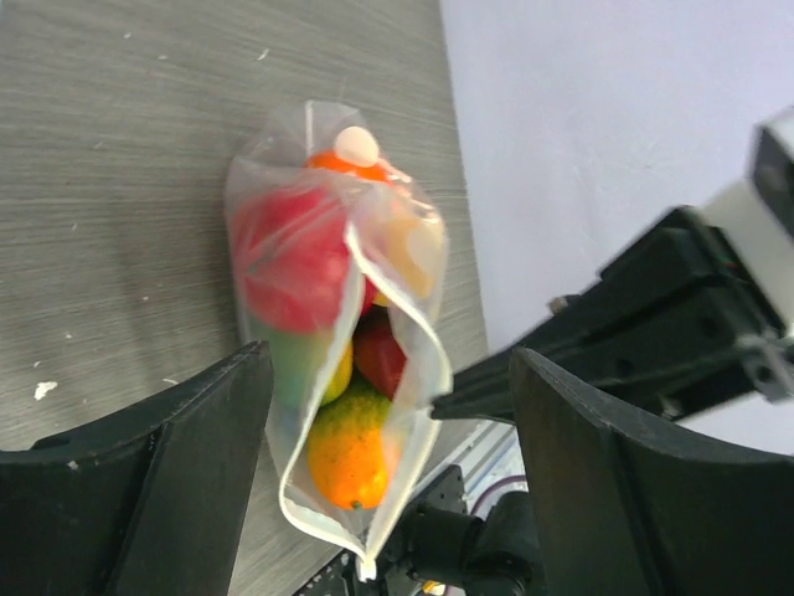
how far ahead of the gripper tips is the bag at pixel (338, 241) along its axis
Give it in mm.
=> about 85 millimeters
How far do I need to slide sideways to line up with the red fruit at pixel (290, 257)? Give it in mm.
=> left 49 millimeters
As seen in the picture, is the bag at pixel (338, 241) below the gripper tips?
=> no
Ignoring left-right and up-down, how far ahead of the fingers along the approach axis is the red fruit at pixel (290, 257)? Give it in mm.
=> about 84 millimeters
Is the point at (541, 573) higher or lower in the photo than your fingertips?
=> lower
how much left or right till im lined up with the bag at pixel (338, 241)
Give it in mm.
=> left 26 millimeters
